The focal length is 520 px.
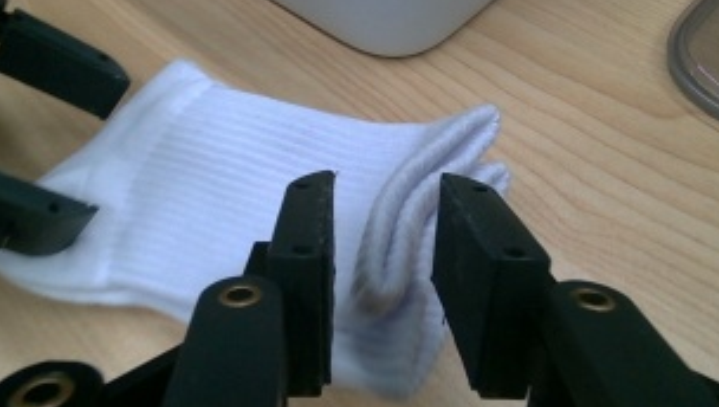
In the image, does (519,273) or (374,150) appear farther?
(374,150)

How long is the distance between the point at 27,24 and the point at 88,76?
0.074 ft

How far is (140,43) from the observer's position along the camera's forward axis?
22.1 cm

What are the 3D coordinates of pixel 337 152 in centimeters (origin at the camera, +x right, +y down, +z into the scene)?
(-0.7, -1.7, 16.9)

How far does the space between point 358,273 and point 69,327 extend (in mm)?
93

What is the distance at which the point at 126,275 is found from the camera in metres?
0.154

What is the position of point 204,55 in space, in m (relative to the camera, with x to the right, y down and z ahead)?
(-0.066, -0.063, 0.216)

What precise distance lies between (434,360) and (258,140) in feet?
0.294

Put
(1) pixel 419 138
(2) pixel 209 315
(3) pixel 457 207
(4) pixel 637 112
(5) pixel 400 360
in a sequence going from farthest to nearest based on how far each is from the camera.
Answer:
(4) pixel 637 112
(1) pixel 419 138
(5) pixel 400 360
(3) pixel 457 207
(2) pixel 209 315

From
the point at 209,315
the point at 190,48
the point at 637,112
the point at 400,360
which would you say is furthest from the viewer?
the point at 190,48

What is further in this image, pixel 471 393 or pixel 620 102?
pixel 620 102

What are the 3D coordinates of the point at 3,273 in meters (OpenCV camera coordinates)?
(-0.111, 0.022, 0.156)

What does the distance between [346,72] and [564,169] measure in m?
0.092

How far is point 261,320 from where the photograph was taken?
0.064 meters

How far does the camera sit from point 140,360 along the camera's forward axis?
14.8 cm

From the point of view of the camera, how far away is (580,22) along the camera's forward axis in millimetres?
220

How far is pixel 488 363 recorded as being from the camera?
0.076 metres

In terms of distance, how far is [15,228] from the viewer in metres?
0.133

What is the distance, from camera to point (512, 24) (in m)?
0.221

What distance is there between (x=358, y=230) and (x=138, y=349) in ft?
0.242

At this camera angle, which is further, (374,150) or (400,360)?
(374,150)

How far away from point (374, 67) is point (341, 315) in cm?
11.2

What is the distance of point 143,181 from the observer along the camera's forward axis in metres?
0.168
